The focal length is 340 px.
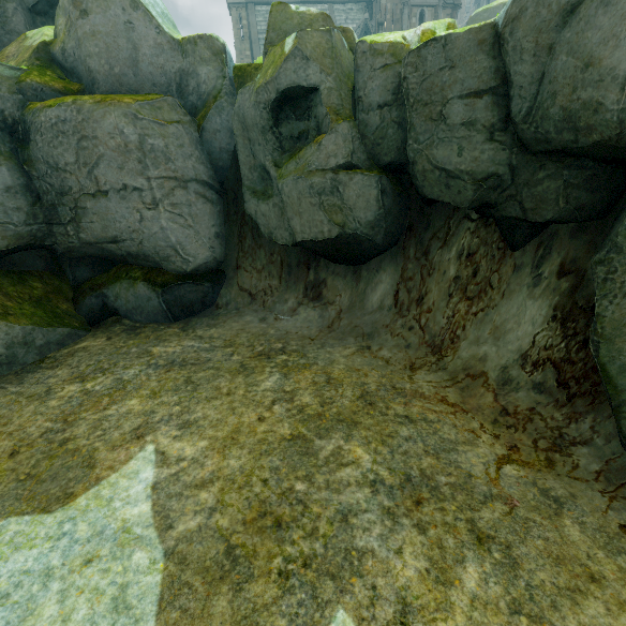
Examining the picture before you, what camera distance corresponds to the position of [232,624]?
344 cm

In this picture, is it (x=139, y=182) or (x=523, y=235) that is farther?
(x=139, y=182)

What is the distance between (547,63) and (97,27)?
10249 millimetres

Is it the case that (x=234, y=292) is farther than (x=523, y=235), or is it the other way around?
(x=234, y=292)

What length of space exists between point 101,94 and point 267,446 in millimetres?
9924

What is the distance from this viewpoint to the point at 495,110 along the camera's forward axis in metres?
5.72

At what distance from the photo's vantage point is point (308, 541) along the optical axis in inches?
164

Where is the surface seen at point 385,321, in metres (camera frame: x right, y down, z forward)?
(1.82, 0.21, 8.62)

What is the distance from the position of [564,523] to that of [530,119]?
5528mm

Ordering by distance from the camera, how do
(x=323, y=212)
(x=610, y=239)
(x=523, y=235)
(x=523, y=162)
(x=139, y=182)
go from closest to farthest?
(x=610, y=239), (x=523, y=162), (x=523, y=235), (x=323, y=212), (x=139, y=182)

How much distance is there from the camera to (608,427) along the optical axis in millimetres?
4932

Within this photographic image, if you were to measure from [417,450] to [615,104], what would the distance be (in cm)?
504

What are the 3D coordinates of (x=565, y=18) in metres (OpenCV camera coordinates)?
(3.19, -3.70, 4.44)

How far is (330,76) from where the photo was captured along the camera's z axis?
300 inches

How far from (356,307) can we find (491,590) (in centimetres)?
660

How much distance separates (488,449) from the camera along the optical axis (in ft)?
17.4

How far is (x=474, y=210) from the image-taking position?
24.3ft

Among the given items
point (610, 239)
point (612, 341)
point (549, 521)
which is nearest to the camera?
point (549, 521)

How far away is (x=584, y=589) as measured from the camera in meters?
3.54

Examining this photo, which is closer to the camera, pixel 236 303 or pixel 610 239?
pixel 610 239

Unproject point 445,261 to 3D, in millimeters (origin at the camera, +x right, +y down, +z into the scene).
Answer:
(3039, -1180, 7904)

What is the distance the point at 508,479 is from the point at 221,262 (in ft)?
31.0

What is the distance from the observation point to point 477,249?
7.39 metres
